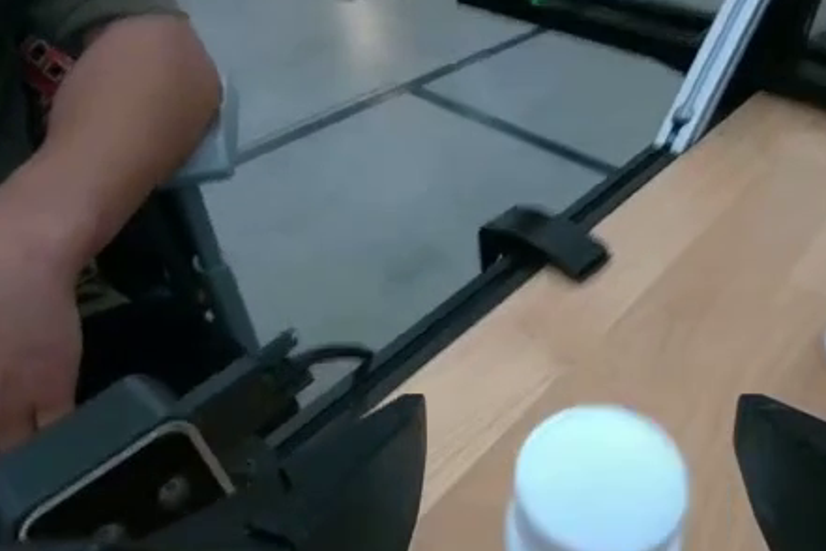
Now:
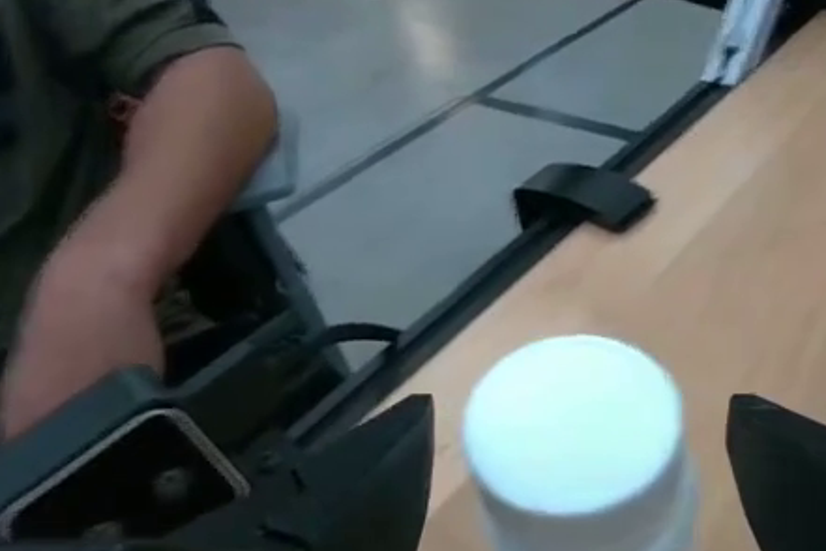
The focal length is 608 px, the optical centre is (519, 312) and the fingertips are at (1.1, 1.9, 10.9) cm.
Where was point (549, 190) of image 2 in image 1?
[512, 231]
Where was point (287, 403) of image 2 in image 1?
[274, 417]
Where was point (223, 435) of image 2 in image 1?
[221, 447]
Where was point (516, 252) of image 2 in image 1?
[482, 288]
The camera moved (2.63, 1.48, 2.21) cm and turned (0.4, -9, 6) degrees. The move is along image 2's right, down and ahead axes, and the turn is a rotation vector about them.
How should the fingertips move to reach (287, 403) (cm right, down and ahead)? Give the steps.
Match in image 1: (274, 417)
Lens distortion: small
Without the rotation = (274, 417) rotated by (-0.4, 9, -6) degrees = (391, 435)
Parallax in x = 391 − 287 = 104 px
Pixels from centre = 391 − 519 = -128 px
Depth = (focal length × move right − pixels from centre × move ahead) / parallax = (608 × 2.63 − (-128) × 2.21) / 104 = (1599.04 − (-282.88)) / 104 = 1881.92 / 104 = 18.1 cm
Right of the camera = (x − centre x) × depth / focal length = (287 − 519) × 18.1 / 608 = -6.9 cm
Down from the camera = (y − centre y) × depth / focal length = (403 − 312) × 18.1 / 608 = 2.7 cm
Offset = (right, down, depth) − fingertips = (-6.9, 2.7, 18.1) − (1.1, 1.9, 10.9) = (-8.0, 0.8, 7.2) cm
Between the fingers? no
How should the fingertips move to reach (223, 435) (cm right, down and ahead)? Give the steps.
Match in image 1: (221, 447)
Lens distortion: small
Without the rotation = (221, 447) rotated by (-0.4, 9, -6) degrees = (346, 467)
Parallax in x = 346 − 223 = 123 px
Pixels from centre = 346 − 519 = -173 px
Depth = (focal length × move right − pixels from centre × move ahead) / parallax = (608 × 2.63 − (-173) × 2.21) / 123 = (1599.04 − (-382.33)) / 123 = 1981.37 / 123 = 16.1 cm
Right of the camera = (x − centre x) × depth / focal length = (223 − 519) × 16.1 / 608 = -7.8 cm
Down from the camera = (y − centre y) × depth / focal length = (435 − 312) × 16.1 / 608 = 3.3 cm
Offset = (right, down, depth) − fingertips = (-7.8, 3.3, 16.1) − (1.1, 1.9, 10.9) = (-8.9, 1.4, 5.2) cm
Between the fingers? no
